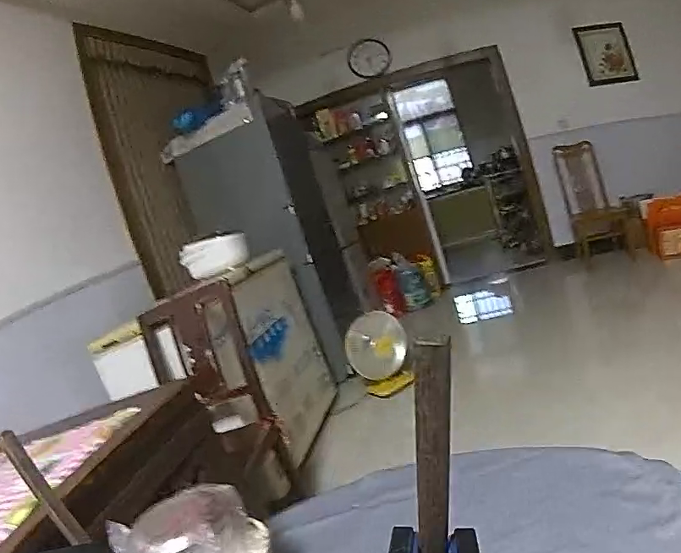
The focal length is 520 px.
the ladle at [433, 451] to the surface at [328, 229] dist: 3.43 metres
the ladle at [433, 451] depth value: 0.10 metres
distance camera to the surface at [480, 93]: 4.51 metres
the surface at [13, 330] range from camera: 1.69 metres
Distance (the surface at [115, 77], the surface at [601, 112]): 3.76 metres
